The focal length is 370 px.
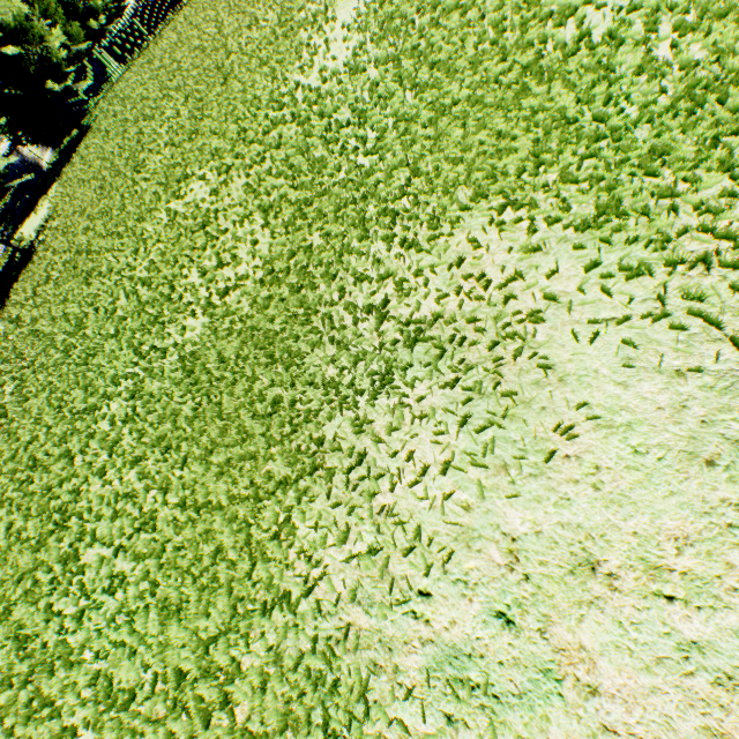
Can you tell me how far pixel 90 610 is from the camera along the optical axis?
3592 millimetres

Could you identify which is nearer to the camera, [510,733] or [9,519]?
[510,733]

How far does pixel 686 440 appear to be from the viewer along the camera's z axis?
185cm

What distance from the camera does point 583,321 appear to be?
2.33 m

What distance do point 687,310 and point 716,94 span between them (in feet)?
5.35

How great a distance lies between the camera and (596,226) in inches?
98.8

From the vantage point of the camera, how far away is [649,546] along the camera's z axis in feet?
5.77

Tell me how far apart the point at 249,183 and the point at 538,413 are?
18.2 feet

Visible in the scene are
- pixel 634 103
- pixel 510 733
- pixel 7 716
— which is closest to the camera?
pixel 510 733

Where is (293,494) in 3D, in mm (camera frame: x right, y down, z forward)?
(-599, 992, 2926)

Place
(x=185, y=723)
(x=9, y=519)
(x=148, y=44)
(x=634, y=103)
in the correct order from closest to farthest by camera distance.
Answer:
(x=185, y=723) < (x=634, y=103) < (x=9, y=519) < (x=148, y=44)

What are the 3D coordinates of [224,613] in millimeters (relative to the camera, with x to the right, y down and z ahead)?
(-1067, 1798, 2721)

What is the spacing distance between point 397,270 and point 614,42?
101 inches

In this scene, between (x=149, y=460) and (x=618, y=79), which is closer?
(x=618, y=79)

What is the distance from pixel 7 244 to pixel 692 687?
1842 cm

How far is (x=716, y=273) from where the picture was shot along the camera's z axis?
209 centimetres

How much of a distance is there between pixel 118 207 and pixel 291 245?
23.4ft

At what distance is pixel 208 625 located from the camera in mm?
2826

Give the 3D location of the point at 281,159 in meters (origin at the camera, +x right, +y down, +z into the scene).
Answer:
(-1.27, -3.02, 5.32)

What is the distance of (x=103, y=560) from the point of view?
3775 millimetres

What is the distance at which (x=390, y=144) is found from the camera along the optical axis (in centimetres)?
412

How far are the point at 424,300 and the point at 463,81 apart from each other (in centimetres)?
268
